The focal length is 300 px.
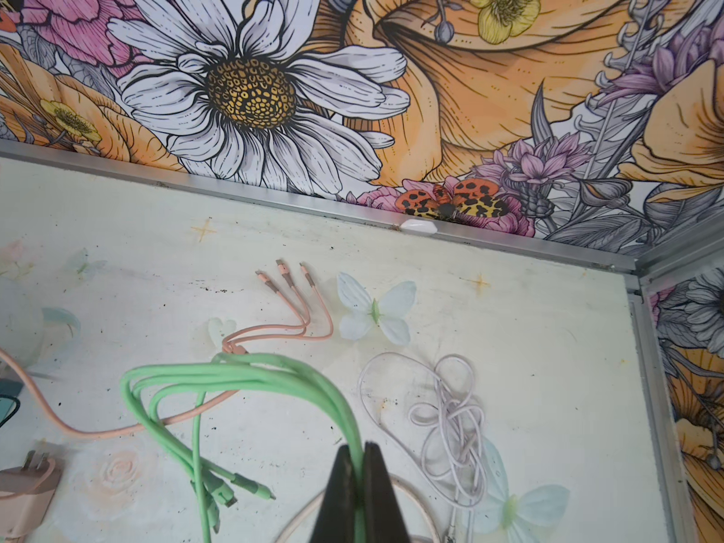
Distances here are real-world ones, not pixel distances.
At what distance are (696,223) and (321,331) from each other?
485mm

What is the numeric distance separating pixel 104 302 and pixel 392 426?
1.215 feet

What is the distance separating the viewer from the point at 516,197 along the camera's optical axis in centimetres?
40.5

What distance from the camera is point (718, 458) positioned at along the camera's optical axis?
342 millimetres

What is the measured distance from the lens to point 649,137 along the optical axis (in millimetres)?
307

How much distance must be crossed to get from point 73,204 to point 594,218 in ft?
2.317

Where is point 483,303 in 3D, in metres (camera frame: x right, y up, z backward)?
(0.158, -0.041, -0.396)

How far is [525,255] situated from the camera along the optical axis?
1.459 feet

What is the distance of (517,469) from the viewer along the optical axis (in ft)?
1.050

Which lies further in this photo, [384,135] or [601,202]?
[601,202]

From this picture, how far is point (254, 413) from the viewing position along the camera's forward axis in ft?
1.068

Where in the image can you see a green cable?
(262, 364)

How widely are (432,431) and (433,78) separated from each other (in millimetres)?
336

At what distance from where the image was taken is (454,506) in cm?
30.1

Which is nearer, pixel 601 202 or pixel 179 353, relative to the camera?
pixel 179 353

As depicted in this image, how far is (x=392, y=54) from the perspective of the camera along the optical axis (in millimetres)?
282

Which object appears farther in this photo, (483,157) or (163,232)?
(163,232)

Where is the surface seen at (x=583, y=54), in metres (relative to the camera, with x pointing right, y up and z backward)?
(0.180, 0.164, -0.258)
